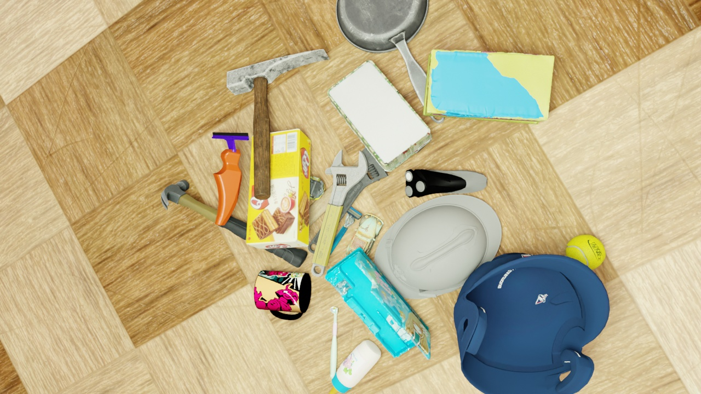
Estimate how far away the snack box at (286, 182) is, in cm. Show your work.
Opposite edges: (280, 130), (277, 248)
Physical size ≈ 23.4 cm
Apparent size = √((280 − 277)² + (248 − 130)²) = 118 px
Focal length ≈ 500 px
Distance = focal length × physical size ÷ apparent size = 500 × 23.4 ÷ 118 = 99.2 cm
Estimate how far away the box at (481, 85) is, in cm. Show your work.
Opposite edges: (426, 81), (551, 89)
Physical size ≈ 23.1 cm
Apparent size = √((551 − 426)² + (89 − 81)²) = 125 px
Distance = focal length × physical size ÷ apparent size = 500 × 23.1 ÷ 125 = 92.4 cm
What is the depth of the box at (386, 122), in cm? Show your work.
Opposite edges: (348, 74), (412, 155)
Physical size ≈ 19.9 cm
Apparent size = √((412 − 348)² + (155 − 74)²) = 103 px
Distance = focal length × physical size ÷ apparent size = 500 × 19.9 ÷ 103 = 96.6 cm
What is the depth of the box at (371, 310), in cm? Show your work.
Opposite edges: (343, 258), (429, 359)
Physical size ≈ 25.3 cm
Apparent size = √((429 − 343)² + (359 − 258)²) = 133 px
Distance = focal length × physical size ÷ apparent size = 500 × 25.3 ÷ 133 = 95.1 cm
